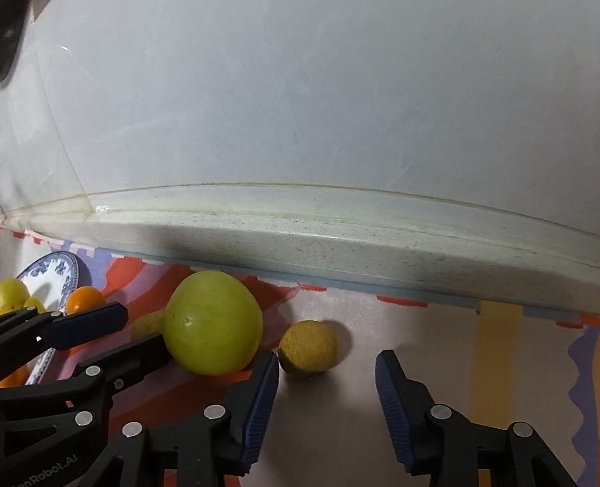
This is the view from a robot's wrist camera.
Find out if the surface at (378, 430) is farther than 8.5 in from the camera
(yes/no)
No
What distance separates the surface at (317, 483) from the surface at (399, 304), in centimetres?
9.5 cm
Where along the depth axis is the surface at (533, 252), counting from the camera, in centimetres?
Approximately 10.6 cm.
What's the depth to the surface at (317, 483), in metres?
Approximately 0.088 m.
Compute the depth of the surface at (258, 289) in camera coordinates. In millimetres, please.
Roughly 162 mm.
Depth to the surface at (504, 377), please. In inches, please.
Around 4.0 in.
